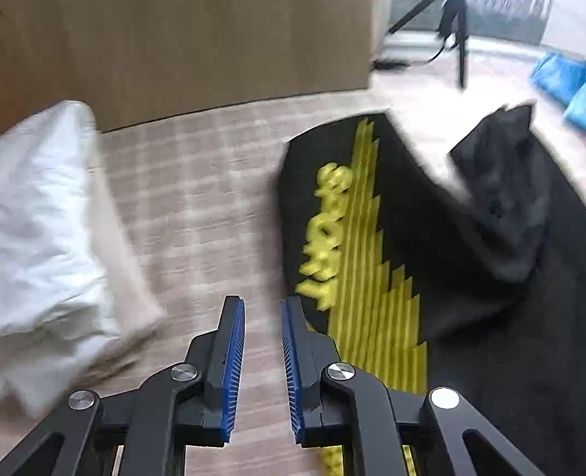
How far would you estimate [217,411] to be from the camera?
0.069 m

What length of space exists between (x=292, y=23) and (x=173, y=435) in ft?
1.504

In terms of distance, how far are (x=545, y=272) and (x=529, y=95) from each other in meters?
0.402

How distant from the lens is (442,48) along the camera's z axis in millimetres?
517

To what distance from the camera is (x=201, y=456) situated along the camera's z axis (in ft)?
0.568

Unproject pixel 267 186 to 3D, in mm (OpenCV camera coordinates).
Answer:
(-23, -49, 316)

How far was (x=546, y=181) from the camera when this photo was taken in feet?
0.977

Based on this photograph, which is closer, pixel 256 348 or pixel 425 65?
pixel 256 348

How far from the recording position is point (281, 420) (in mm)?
190

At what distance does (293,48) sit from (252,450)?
0.451 meters

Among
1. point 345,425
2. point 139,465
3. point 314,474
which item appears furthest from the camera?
point 314,474

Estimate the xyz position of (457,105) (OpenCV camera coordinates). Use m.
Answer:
(0.242, -0.185, 0.419)

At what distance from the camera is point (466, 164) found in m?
0.326

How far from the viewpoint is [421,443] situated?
0.064 meters

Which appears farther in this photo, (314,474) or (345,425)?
(314,474)

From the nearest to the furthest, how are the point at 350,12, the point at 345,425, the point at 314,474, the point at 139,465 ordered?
the point at 139,465 → the point at 345,425 → the point at 314,474 → the point at 350,12

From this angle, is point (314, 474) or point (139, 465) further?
point (314, 474)

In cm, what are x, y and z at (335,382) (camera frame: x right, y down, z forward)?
(1.1, 3.5, 7.6)

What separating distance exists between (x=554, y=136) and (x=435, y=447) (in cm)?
54.1

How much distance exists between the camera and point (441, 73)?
0.476 meters

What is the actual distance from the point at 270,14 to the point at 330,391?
43.7cm

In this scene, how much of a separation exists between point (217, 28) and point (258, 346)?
0.378m

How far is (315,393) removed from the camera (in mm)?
75
